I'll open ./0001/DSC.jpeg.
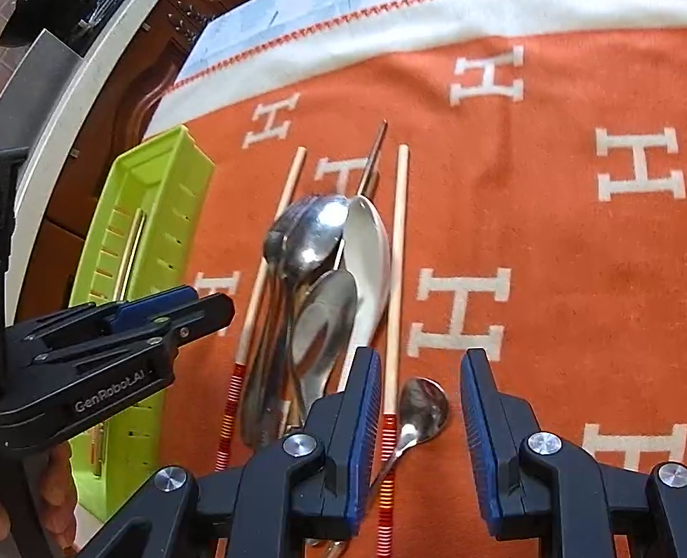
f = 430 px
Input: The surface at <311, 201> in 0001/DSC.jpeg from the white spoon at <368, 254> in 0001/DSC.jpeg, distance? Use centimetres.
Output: 6.8 cm
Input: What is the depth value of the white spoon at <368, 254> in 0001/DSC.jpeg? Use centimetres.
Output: 21.7 cm
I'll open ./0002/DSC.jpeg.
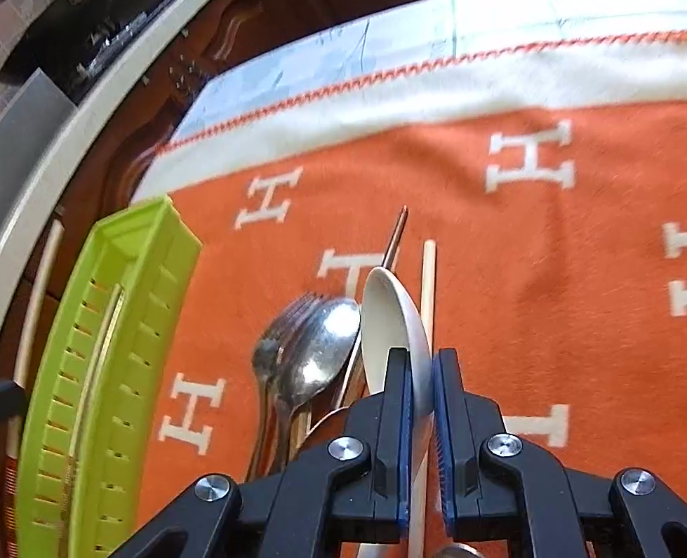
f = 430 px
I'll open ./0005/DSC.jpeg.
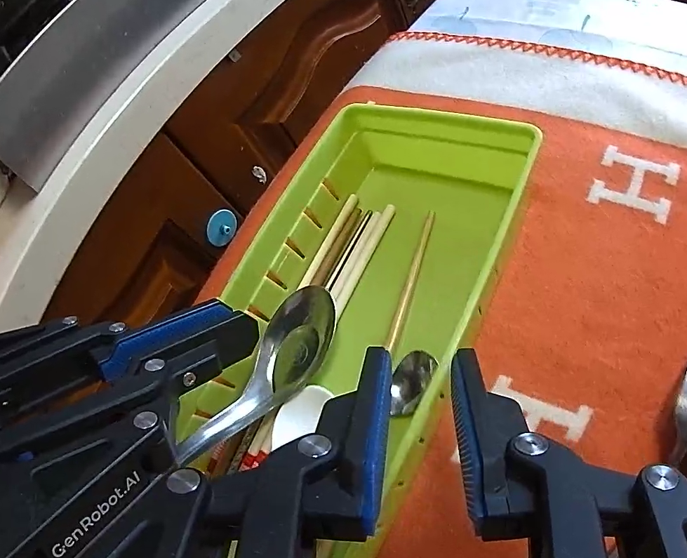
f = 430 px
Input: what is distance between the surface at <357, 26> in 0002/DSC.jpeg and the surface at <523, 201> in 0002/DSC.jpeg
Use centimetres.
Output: 31.0 cm
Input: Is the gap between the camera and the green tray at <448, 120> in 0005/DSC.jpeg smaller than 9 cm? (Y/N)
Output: N
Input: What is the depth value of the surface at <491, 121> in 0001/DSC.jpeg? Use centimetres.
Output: 22.2 cm
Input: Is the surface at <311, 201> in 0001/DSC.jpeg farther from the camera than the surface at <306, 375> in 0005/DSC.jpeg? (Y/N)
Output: Y
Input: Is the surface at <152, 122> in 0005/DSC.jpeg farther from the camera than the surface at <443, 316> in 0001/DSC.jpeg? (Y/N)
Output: Y
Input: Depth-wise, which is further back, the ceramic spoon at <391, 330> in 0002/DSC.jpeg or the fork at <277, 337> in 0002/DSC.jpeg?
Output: the fork
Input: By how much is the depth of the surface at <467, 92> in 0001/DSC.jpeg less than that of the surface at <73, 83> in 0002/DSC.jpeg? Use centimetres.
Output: 30.9 cm
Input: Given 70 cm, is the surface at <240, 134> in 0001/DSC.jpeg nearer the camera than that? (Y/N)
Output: Y
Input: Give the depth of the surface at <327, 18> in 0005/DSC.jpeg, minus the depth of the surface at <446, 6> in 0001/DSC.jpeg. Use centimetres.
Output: 14.7 cm
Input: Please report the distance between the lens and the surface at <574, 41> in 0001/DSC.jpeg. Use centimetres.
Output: 21.0 cm
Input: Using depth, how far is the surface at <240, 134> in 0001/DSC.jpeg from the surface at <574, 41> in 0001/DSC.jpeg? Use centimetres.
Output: 26.5 cm
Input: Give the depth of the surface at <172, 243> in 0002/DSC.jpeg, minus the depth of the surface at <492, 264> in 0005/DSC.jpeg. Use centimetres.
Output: 11.8 cm
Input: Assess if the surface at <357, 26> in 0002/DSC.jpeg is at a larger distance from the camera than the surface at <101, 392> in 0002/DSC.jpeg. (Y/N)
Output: Y
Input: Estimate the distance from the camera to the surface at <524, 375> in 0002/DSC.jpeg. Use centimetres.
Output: 15.3 cm
